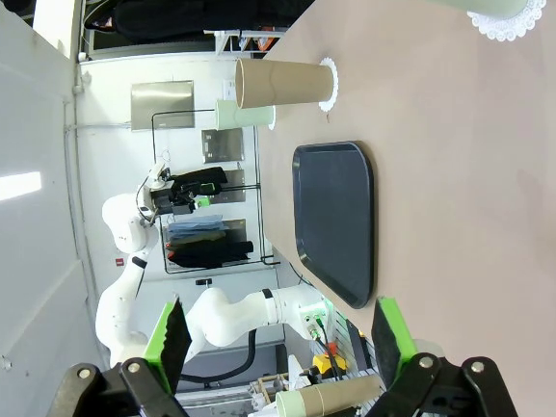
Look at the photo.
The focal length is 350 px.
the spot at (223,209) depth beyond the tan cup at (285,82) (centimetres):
375.3
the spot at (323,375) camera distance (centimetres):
94.8
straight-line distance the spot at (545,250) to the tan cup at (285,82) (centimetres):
45.0
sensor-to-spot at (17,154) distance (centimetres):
235.3
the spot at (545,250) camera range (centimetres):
21.5
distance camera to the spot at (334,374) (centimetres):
95.1
